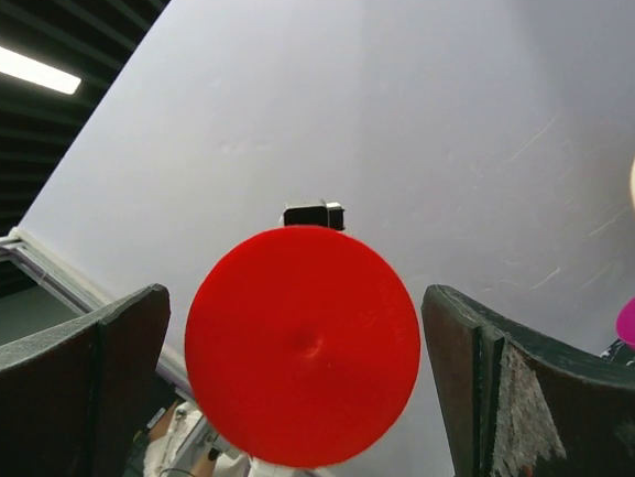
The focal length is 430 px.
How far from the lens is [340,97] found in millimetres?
723

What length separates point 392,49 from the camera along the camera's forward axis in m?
0.71

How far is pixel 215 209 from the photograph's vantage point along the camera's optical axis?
76.2 cm

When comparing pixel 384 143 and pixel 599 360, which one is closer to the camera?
pixel 599 360

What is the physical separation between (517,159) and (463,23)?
0.24 meters

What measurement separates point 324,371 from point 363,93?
0.65 metres

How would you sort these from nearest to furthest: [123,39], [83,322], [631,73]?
[83,322]
[631,73]
[123,39]

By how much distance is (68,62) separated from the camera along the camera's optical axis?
2.48 m

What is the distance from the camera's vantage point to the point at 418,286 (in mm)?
759

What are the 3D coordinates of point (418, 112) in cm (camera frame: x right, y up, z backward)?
(16.8, 20.8, -71.9)

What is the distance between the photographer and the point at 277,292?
14.1 centimetres

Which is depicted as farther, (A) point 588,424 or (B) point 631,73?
(B) point 631,73

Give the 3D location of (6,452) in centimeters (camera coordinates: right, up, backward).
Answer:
(-5.0, -3.4, -6.8)

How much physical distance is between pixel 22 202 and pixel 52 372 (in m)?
3.43

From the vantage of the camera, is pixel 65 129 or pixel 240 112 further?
pixel 65 129

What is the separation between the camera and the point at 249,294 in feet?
0.46

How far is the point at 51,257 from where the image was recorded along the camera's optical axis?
0.78 m

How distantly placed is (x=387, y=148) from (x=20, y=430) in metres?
0.70

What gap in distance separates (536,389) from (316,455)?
80 millimetres

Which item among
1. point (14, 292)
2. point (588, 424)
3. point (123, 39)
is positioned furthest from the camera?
point (14, 292)

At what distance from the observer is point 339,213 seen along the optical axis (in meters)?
0.42

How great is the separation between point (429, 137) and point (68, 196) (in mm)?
644

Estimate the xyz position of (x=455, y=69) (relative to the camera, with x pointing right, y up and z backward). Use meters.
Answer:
(0.225, 0.275, -0.705)
